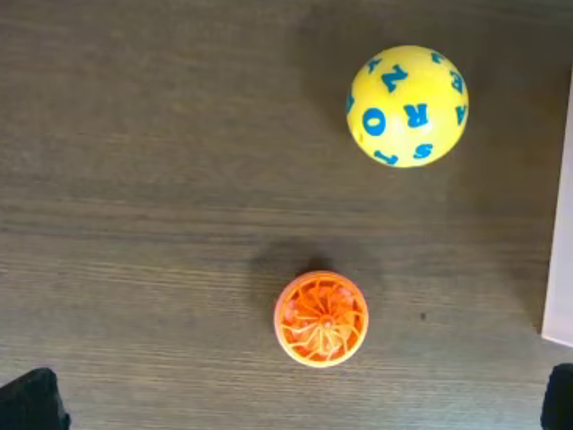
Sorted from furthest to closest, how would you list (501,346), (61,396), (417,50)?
(501,346) > (61,396) > (417,50)

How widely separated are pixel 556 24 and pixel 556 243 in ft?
0.482

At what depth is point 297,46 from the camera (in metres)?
0.311

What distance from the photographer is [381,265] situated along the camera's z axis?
12.10 inches

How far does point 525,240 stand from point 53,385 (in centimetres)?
29.7

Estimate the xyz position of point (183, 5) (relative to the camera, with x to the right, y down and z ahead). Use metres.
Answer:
(-0.061, -0.125, 0.305)

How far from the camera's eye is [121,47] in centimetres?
30.0

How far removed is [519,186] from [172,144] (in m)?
0.218

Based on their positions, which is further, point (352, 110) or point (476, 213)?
point (476, 213)

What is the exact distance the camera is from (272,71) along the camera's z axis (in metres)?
0.308

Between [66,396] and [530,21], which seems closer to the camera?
[66,396]

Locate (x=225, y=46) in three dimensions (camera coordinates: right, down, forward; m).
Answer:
(-0.036, -0.101, 0.306)

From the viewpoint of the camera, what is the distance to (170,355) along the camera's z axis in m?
0.291

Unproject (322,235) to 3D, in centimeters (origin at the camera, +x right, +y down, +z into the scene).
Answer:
(2.2, 1.2, 30.5)

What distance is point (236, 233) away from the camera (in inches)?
11.79

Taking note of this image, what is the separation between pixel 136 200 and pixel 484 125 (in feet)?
0.723

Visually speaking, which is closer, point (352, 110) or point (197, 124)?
point (352, 110)

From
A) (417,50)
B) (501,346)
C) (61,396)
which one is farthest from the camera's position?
(501,346)

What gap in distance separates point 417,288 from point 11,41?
278mm

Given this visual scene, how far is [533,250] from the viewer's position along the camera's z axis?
0.318m

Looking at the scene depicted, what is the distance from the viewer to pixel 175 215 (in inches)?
11.69

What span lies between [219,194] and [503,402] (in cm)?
21.8

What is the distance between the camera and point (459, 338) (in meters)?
0.309
